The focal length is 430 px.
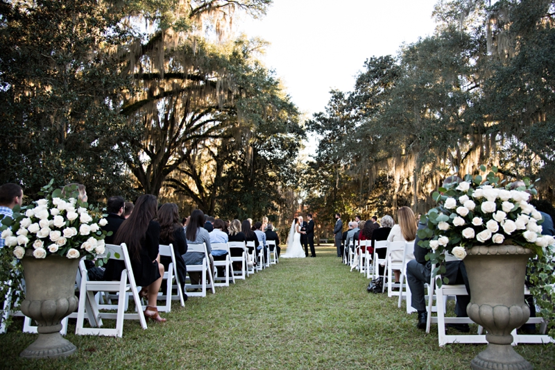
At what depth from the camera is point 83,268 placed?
12.3 feet

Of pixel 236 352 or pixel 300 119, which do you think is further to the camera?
pixel 300 119

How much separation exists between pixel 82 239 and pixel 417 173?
14487mm

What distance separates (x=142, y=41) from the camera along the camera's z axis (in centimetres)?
1296

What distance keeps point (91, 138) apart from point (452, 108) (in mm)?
11333

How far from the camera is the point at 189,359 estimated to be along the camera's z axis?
118 inches

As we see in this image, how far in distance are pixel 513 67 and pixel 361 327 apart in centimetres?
1058

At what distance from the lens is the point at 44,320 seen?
9.41 ft

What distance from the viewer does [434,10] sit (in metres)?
17.6

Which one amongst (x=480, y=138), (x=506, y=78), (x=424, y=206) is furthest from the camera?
(x=424, y=206)

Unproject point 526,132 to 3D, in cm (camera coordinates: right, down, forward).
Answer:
(686, -143, 1196)

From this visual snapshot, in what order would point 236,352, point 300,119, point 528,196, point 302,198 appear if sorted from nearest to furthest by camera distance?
point 528,196 < point 236,352 < point 300,119 < point 302,198

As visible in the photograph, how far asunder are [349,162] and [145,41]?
43.0 feet

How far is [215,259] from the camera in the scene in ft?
24.7

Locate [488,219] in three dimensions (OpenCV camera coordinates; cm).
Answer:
(125, 20, 257)

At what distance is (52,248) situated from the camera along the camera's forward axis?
2.78 metres

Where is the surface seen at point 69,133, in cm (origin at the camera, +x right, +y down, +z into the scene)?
(-483, -119, 1005)

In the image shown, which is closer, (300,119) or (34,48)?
(34,48)

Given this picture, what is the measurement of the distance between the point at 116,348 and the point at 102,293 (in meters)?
1.89

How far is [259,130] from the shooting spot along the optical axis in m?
18.2

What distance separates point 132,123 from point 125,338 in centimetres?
1125

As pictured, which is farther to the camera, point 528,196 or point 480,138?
point 480,138

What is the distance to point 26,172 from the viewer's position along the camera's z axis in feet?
28.5
